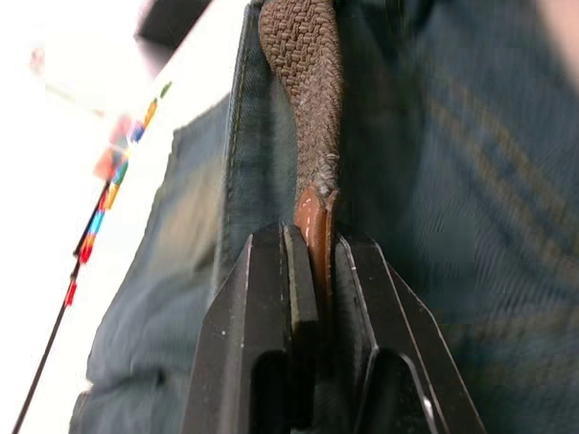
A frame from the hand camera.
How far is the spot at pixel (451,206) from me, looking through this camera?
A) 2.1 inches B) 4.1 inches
B
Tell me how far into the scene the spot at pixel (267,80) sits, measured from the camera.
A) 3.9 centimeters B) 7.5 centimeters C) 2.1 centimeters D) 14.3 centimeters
D
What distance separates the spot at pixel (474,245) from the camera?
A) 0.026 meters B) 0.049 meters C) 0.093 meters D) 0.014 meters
C
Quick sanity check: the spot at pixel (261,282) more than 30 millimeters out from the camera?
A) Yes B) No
A
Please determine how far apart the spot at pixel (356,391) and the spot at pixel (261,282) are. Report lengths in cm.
2.4 centimeters.
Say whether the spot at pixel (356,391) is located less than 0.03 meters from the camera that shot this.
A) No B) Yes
A
